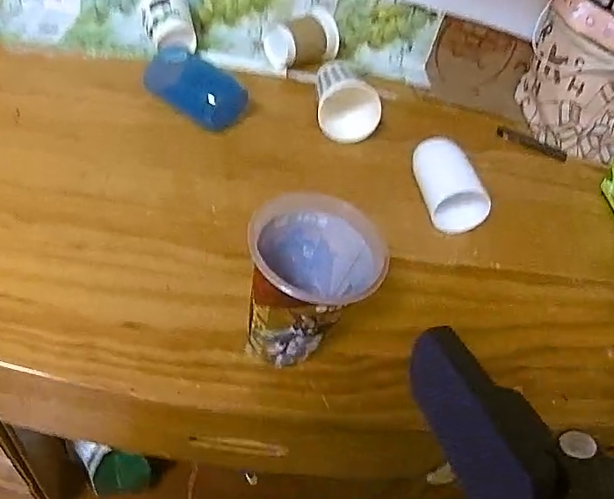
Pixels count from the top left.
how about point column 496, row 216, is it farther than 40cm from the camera yep
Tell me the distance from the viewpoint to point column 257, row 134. 57.0cm
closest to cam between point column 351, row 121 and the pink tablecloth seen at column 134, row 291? no pink tablecloth in this image
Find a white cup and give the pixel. column 449, row 184
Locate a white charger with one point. not found
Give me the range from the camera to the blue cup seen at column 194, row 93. 52.7cm
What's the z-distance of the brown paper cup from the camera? 64.4cm
